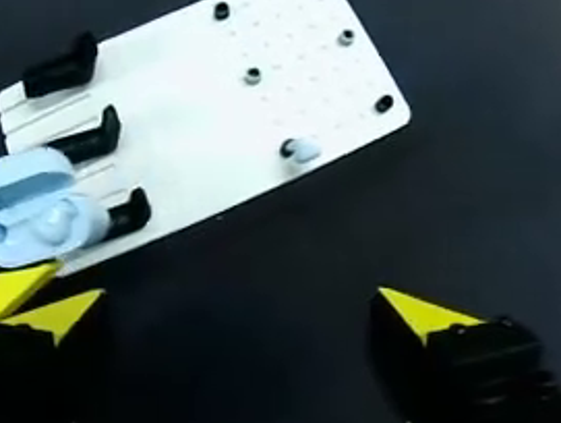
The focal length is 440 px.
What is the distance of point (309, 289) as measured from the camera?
0.305 m

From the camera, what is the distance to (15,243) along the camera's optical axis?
148 mm

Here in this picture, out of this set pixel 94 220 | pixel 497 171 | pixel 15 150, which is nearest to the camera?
pixel 94 220

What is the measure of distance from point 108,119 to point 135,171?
45mm

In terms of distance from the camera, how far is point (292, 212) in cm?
30.9

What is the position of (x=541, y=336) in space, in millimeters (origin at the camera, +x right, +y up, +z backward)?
(220, -114, -315)

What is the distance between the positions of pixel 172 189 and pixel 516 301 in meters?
0.283

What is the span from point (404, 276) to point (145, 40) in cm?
26.5

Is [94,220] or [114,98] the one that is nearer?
[94,220]

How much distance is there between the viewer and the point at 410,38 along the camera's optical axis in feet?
1.087

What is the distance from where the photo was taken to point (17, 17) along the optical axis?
0.305 metres

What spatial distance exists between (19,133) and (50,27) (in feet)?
0.313

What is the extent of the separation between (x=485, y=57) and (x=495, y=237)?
155mm

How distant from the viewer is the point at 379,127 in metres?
0.318

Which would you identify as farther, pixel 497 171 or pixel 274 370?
pixel 497 171

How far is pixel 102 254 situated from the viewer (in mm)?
294

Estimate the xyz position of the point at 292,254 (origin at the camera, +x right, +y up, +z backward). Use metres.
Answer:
(0.009, -0.030, -0.306)

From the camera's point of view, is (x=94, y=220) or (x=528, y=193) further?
(x=528, y=193)

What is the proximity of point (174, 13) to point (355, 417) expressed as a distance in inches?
13.40

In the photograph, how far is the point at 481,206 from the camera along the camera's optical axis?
1.055ft

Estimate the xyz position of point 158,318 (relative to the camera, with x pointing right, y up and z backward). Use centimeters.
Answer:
(-8.4, -7.7, -29.5)

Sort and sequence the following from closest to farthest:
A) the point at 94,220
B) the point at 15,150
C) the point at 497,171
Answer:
the point at 94,220, the point at 15,150, the point at 497,171

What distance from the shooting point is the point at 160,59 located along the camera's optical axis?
30.9cm
